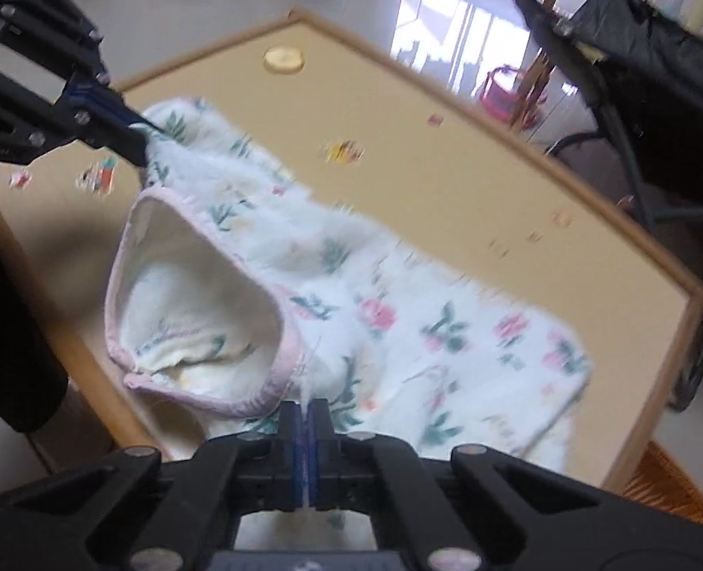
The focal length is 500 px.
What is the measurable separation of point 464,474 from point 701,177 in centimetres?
75.8

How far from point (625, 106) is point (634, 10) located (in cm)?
48.6

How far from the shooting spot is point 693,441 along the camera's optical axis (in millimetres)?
809

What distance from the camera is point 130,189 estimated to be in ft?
1.092

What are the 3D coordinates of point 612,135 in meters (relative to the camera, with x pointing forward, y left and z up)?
(0.666, -0.393, 0.222)

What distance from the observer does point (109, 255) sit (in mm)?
297

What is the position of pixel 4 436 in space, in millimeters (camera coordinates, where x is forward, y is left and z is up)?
(631, 534, -236)

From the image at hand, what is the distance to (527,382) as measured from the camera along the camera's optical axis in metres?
0.243

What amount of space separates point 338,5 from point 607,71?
117.6 centimetres

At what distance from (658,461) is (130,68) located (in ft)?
4.706

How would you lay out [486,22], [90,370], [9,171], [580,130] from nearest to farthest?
1. [90,370]
2. [9,171]
3. [580,130]
4. [486,22]

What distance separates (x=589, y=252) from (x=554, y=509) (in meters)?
0.340

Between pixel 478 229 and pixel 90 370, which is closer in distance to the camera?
pixel 90 370

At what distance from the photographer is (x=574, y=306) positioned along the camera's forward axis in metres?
0.336

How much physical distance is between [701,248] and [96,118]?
1381 millimetres

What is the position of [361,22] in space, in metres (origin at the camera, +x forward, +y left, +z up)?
(1.476, -0.045, 0.840)

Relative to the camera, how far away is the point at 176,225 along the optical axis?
0.601 ft

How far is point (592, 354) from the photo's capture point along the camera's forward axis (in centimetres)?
31.6

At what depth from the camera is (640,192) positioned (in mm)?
680

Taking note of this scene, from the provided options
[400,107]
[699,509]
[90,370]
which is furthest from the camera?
[699,509]

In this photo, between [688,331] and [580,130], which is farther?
[580,130]

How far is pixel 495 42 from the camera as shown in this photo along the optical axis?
1.558m
